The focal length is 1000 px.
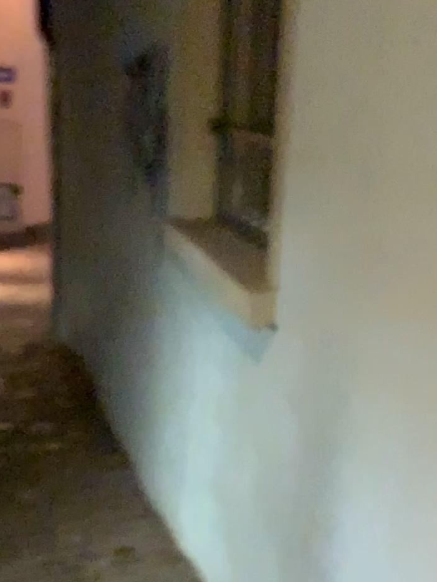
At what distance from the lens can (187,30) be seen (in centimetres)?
360

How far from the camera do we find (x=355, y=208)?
203cm

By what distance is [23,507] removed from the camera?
379cm

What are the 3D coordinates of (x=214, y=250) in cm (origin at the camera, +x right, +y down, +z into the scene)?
(-1, -12, 311)

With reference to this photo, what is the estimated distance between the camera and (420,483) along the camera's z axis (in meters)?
1.65

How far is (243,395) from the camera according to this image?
298cm

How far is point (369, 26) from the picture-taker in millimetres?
1986

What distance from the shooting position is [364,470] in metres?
1.93

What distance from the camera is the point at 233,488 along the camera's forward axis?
3016 mm

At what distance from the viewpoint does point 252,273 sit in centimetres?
293
